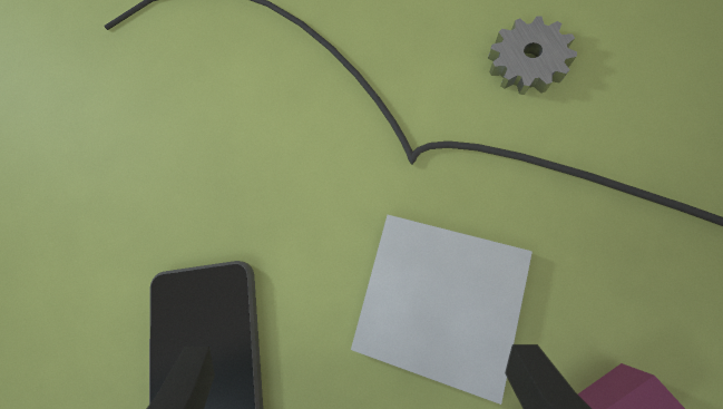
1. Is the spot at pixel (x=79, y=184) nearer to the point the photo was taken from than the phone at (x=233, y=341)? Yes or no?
no
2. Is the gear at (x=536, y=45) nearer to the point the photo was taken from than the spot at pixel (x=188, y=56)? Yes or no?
yes
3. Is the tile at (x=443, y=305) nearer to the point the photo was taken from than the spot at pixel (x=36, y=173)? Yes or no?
yes
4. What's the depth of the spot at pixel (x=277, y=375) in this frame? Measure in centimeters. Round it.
21 centimeters
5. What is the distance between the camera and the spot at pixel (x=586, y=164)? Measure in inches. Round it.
9 inches
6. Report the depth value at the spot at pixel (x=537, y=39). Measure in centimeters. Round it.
22 centimeters
